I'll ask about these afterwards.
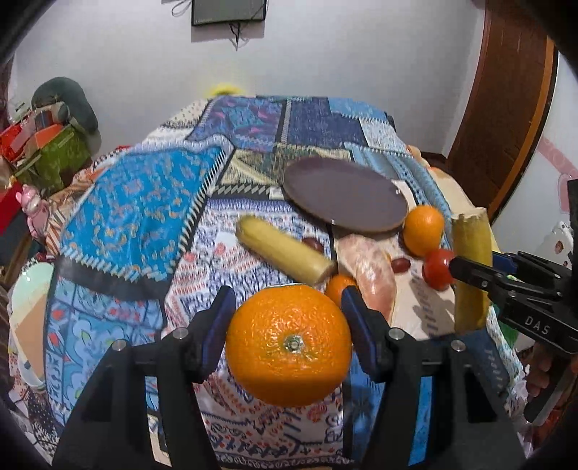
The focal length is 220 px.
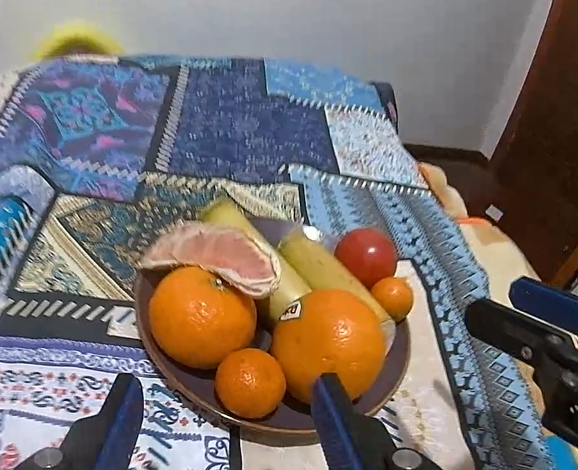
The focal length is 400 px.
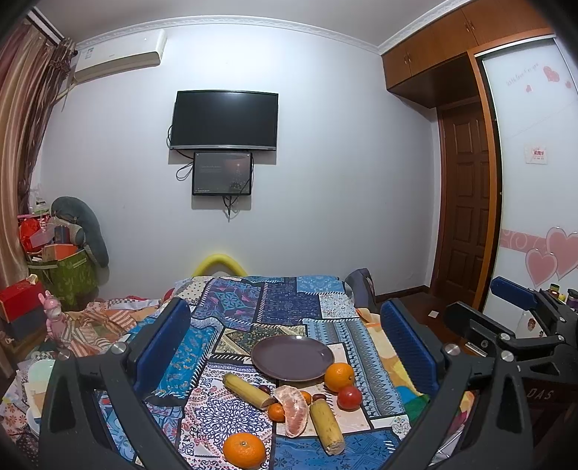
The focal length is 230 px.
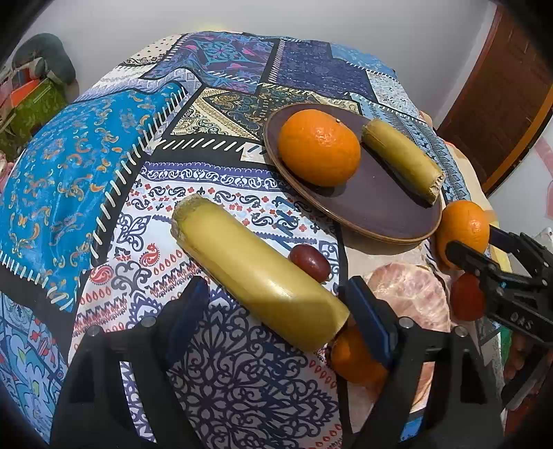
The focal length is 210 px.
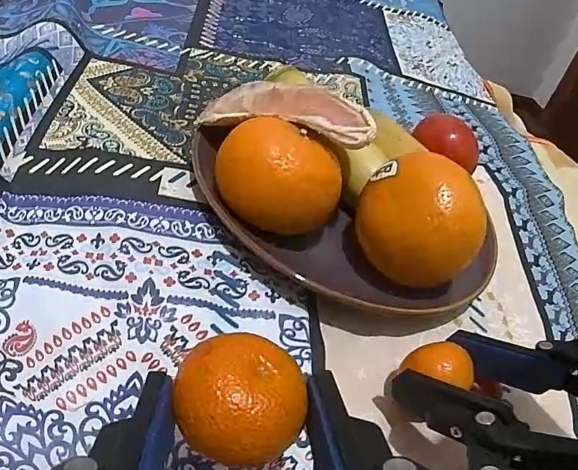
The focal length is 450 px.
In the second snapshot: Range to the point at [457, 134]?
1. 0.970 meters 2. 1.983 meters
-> 2
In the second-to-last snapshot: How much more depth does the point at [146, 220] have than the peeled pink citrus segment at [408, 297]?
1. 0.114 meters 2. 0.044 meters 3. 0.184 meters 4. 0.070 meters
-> 2
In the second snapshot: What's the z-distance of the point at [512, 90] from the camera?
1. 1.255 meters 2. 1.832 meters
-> 2
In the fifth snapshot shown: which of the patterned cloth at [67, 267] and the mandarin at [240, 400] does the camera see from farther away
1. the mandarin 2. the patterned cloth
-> 2
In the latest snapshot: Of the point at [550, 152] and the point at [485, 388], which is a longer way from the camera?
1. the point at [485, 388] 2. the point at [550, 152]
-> 2
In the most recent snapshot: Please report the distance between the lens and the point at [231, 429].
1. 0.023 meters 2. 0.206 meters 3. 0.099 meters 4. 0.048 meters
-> 3
